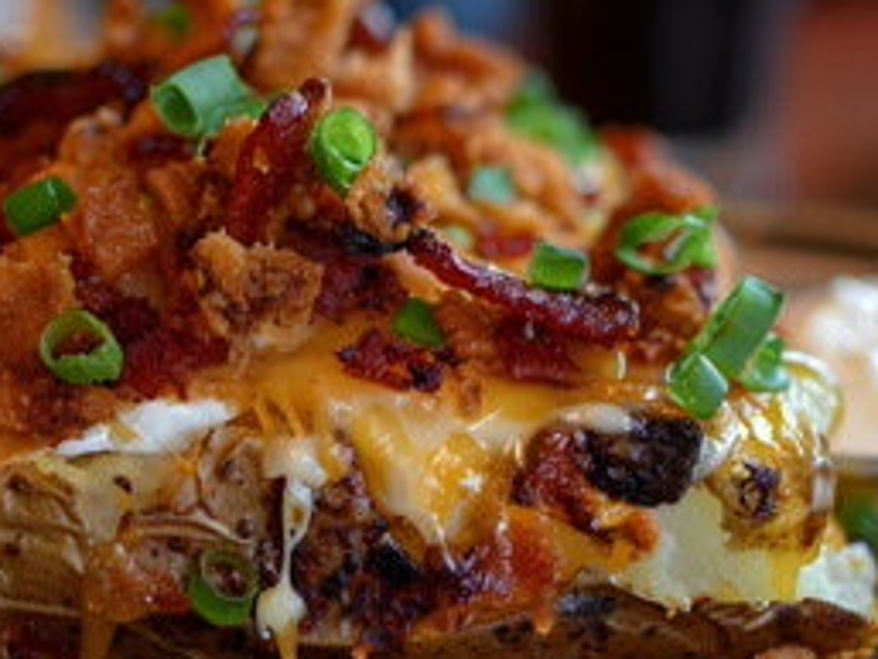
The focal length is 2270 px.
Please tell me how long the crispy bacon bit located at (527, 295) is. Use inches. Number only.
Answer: 1.1
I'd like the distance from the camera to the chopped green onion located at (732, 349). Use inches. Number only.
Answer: 10.7
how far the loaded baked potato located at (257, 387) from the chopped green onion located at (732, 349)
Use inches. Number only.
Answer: 2.2
